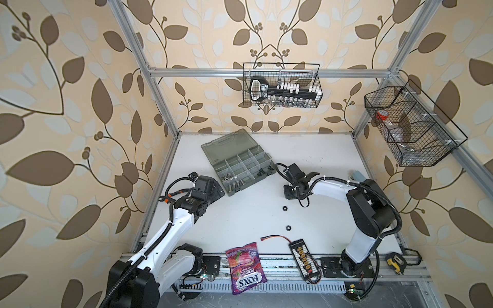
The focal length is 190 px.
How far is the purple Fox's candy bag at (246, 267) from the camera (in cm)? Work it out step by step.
Real size ≈ 12.8 cm
Endpoints: (230, 272), (262, 262)
Size in the image = √((262 - 230)² + (272 - 262)²) = 34 px
Depth = focal length × real size / size in the image = 190 × 12.8 / 34 = 71.5 cm
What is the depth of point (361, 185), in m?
0.532
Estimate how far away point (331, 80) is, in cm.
98.0
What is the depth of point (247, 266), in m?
0.731
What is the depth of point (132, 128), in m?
0.843
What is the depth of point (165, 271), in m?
0.518
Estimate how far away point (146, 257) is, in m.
0.430
